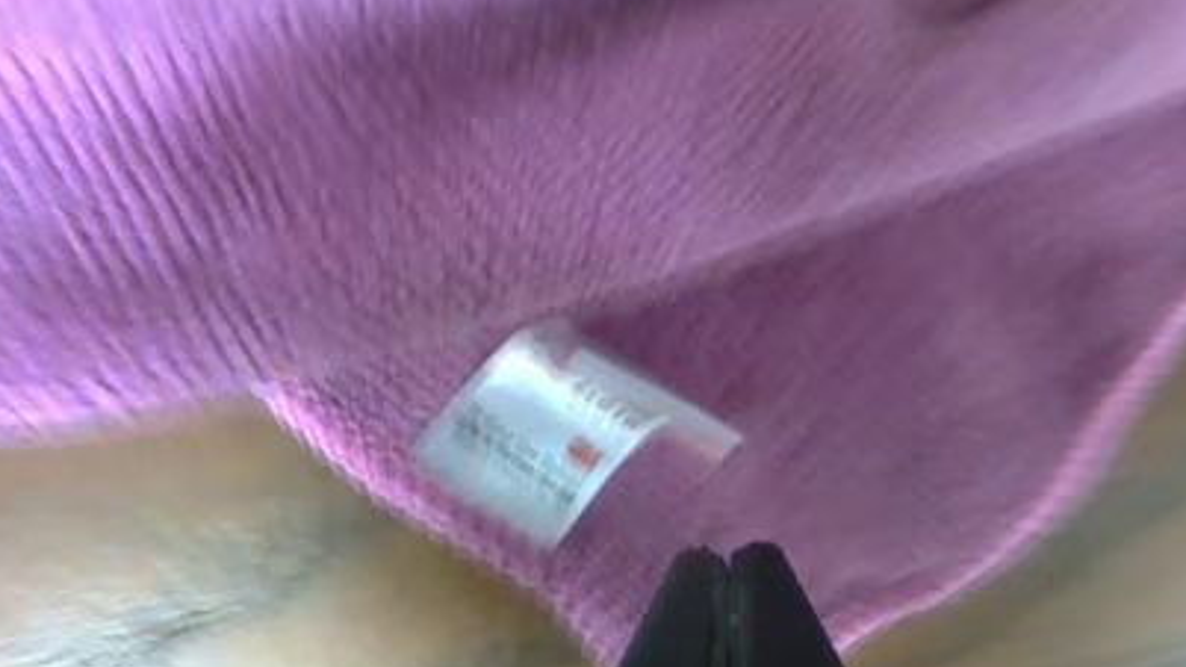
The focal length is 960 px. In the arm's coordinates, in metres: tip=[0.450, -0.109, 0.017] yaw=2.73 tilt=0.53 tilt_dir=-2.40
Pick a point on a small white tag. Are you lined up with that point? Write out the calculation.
Small white tag: pixel (556, 414)
Spot straight below the gripper: (666, 556)
Gap right in the picture ≈ -0.013 m
Gap up in the picture ≈ 0.018 m
Picture right, in the arm's axes = (cos(yaw), sin(yaw)) = (cos(2.73), sin(2.73)) = (-0.916, 0.400)
Picture up, in the arm's axes = (-sin(yaw), cos(yaw)) = (-0.400, -0.916)
Move = gap right × picture right + gap up × picture up = -0.013 × (-0.916, 0.400) + 0.018 × (-0.400, -0.916) = (0.005, -0.022) m
Target = tip + move = (0.450, -0.109) + (0.005, -0.022) = (0.455, -0.131) m
Length of the move = √(0.005² + (-0.022)²) = 0.023 m
Lined up (within 0.02 m)? 0.023 ≥ 0.02, so no
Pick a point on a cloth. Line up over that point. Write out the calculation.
Cloth: pixel (836, 63)
Spot straight below the gripper: (666, 556)
Gap right in the picture ≈ 0.017 m
Gap up in the picture ≈ 0.059 m
Picture right, in the arm's axes = (cos(yaw), sin(yaw)) = (cos(2.73), sin(2.73)) = (-0.916, 0.400)
Picture up, in the arm's axes = (-sin(yaw), cos(yaw)) = (-0.400, -0.916)
Move = gap right × picture right + gap up × picture up = 0.017 × (-0.916, 0.400) + 0.059 × (-0.400, -0.916) = (-0.039, -0.047) m
Target = tip + move = (0.450, -0.109) + (-0.039, -0.047) = (0.411, -0.156) m
Length of the move = √((-0.039)² + (-0.047)²) = 0.061 m
Lined up before moving (within 0.02 m)? 0.061 ≥ 0.02, so no
